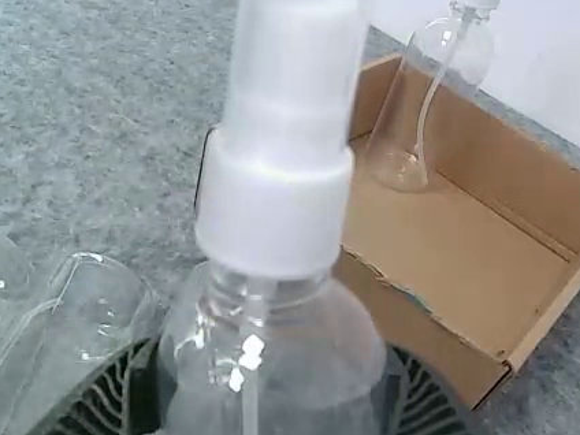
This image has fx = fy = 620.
Determine whether the spot at (441, 167) or the spot at (339, 263) is closer to the camera. Tell me briefly.

The spot at (339, 263), it seems.

What's the distance to the spot at (565, 4) from the camera position? Round it. Tell me briefly.

About 43 centimeters.

between the spot at (506, 372) and the spot at (397, 141) which is further from camera
Answer in a sentence.

It would be the spot at (397, 141).

Estimate the distance between the camera and the spot at (557, 89). Round it. Answer in a sentence.

The spot at (557, 89) sits about 46 centimeters away.

Estimate the true distance between the spot at (557, 89) and the spot at (339, 263). Round it. Tell me briefly.

Approximately 30 centimeters.

